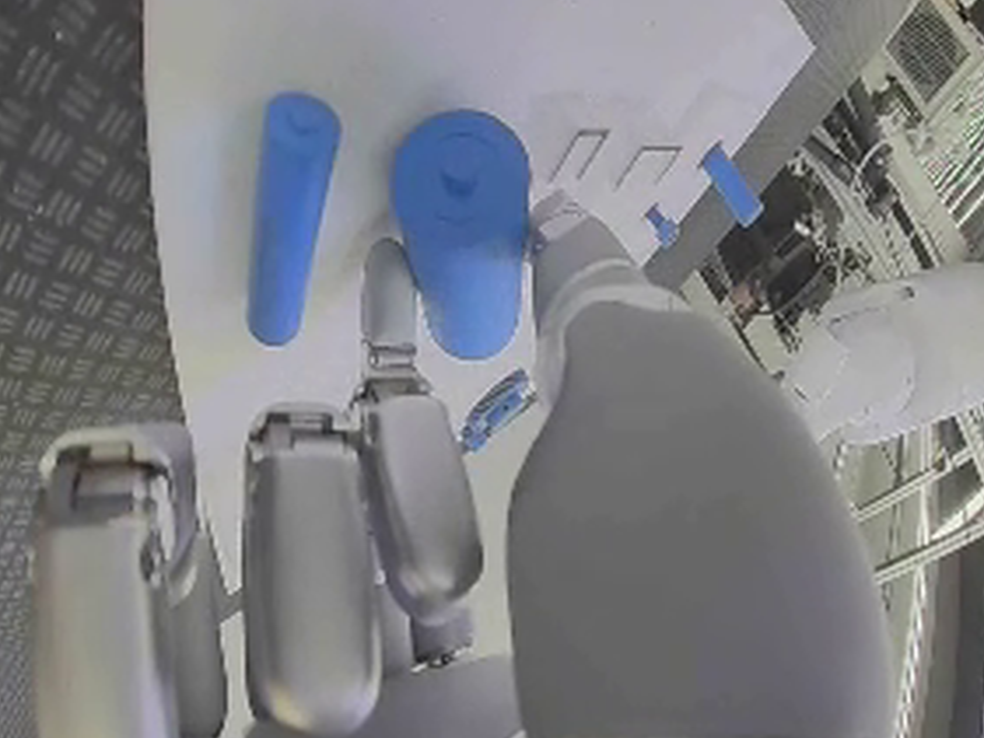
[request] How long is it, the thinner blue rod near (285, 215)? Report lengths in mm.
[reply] 50
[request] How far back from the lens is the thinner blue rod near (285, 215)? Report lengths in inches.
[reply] 3.3
